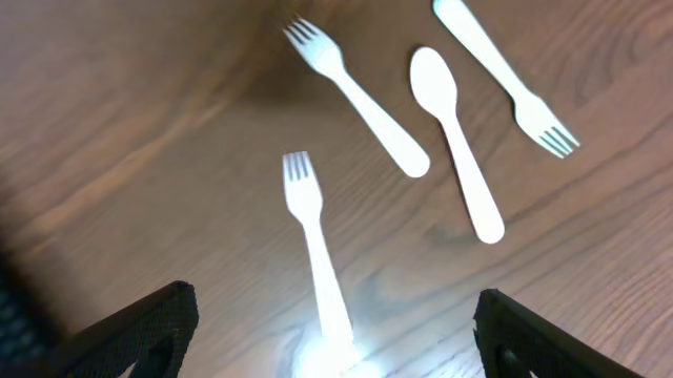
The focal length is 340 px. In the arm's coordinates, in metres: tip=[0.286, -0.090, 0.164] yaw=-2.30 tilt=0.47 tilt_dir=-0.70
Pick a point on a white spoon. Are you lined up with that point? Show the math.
White spoon: at (433, 84)
Spot straight below the gripper: (337, 241)
Error right in the picture ≈ 0.075 m
Error up in the picture ≈ 0.125 m
Picture right, in the arm's axes = (cos(yaw), sin(yaw)) = (cos(-2.30), sin(-2.30)) = (-0.666, -0.746)
Picture up, in the arm's axes = (-sin(yaw), cos(yaw)) = (0.746, -0.666)
Move = error right · picture right + error up · picture up = 0.075 · (-0.666, -0.746) + 0.125 · (0.746, -0.666) = (0.043, -0.139) m
New position = tip + move = (0.286, -0.090) + (0.043, -0.139) = (0.329, -0.229) m
Distance to move = √(0.043² + (-0.139)²) = 0.145 m
Lined up (within 0.02 m)? 0.145 ≥ 0.02, so no
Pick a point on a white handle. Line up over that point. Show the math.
White handle: at (410, 156)
Spot straight below the gripper: (337, 241)
Error right in the picture ≈ 0.058 m
Error up in the picture ≈ 0.068 m
Picture right, in the arm's axes = (cos(yaw), sin(yaw)) = (cos(-2.30), sin(-2.30)) = (-0.666, -0.746)
Picture up, in the arm's axes = (-sin(yaw), cos(yaw)) = (0.746, -0.666)
Move = error right · picture right + error up · picture up = 0.058 · (-0.666, -0.746) + 0.068 · (0.746, -0.666) = (0.012, -0.089) m
New position = tip + move = (0.286, -0.090) + (0.012, -0.089) = (0.298, -0.179) m
Distance to move = √(0.012² + (-0.089)²) = 0.090 m
Lined up already (within 0.02 m)? 0.090 ≥ 0.02, so no
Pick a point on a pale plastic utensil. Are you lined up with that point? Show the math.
Pale plastic utensil: at (319, 50)
Spot straight below the gripper: (337, 241)
Error right in the picture ≈ -0.016 m
Error up in the picture ≈ 0.153 m
Picture right, in the arm's axes = (cos(yaw), sin(yaw)) = (cos(-2.30), sin(-2.30)) = (-0.666, -0.746)
Picture up, in the arm's axes = (-sin(yaw), cos(yaw)) = (0.746, -0.666)
Move = error right · picture right + error up · picture up = -0.016 · (-0.666, -0.746) + 0.153 · (0.746, -0.666) = (0.125, -0.090) m
New position = tip + move = (0.286, -0.090) + (0.125, -0.090) = (0.411, -0.180) m
Distance to move = √(0.125² + (-0.090)²) = 0.154 m
Lined up (within 0.02 m)? 0.154 ≥ 0.02, so no
